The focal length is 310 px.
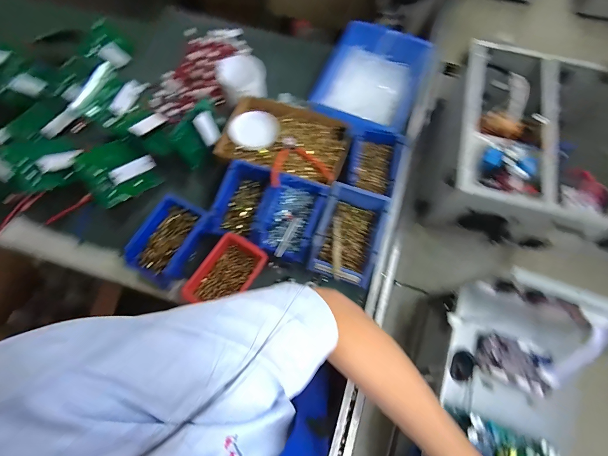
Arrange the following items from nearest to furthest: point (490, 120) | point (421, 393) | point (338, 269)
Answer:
point (421, 393)
point (338, 269)
point (490, 120)

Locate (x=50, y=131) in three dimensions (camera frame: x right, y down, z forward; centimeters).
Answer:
(-63.0, -24.0, 76.0)

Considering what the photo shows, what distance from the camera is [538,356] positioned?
42.1 cm

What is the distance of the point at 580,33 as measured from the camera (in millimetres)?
903

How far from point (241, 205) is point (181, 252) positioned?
15.4 centimetres

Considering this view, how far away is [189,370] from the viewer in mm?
173

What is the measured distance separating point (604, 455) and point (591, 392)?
11.2 cm

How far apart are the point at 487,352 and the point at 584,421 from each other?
1.445 feet

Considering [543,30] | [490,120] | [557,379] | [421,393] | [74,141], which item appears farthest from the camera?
[543,30]

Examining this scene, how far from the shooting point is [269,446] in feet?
0.76

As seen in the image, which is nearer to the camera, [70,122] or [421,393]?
[421,393]

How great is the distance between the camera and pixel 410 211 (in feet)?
2.29

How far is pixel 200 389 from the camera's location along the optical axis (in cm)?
17.3

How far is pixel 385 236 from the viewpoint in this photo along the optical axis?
70.2 centimetres

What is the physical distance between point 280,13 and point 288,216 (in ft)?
4.91

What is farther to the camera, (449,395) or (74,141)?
(74,141)

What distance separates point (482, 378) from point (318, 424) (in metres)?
0.25

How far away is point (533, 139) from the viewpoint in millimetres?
645

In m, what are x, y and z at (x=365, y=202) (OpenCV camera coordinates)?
(0.126, -0.051, 0.624)

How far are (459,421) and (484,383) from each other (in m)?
0.08

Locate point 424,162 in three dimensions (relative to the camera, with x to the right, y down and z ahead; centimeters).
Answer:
(28.2, -15.4, 71.5)

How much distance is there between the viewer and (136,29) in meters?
0.92

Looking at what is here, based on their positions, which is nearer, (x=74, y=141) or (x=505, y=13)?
(x=74, y=141)
